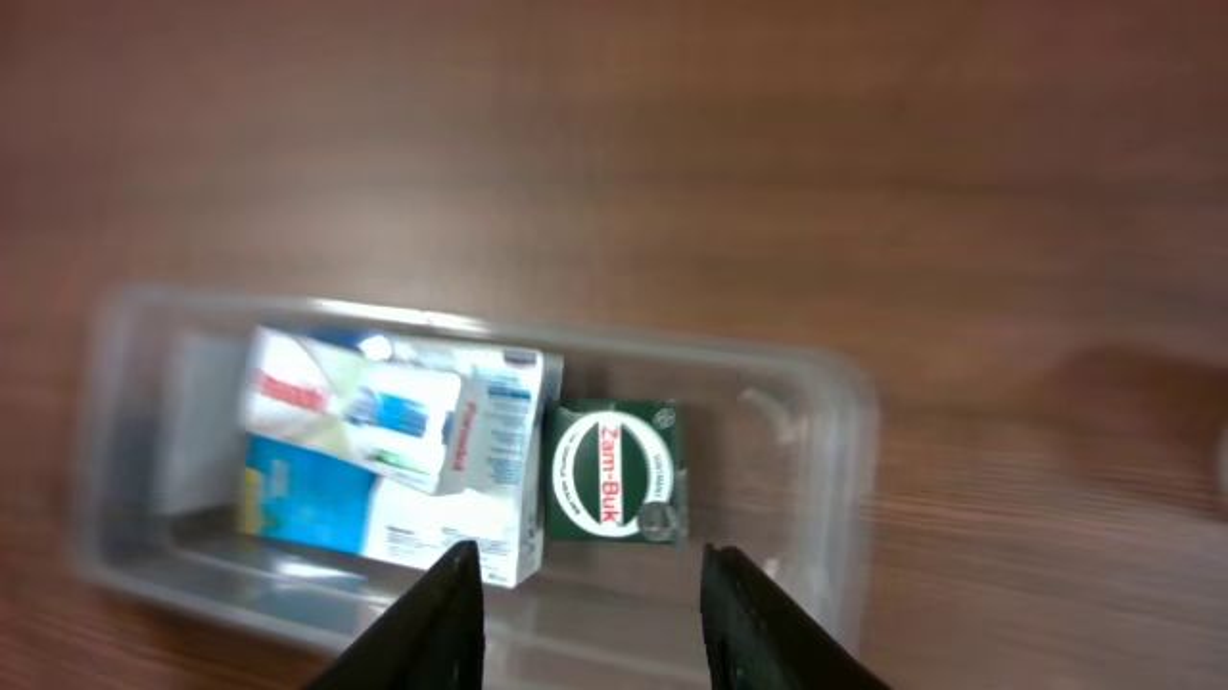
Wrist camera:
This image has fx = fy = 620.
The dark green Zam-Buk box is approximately 6.3 centimetres in width.
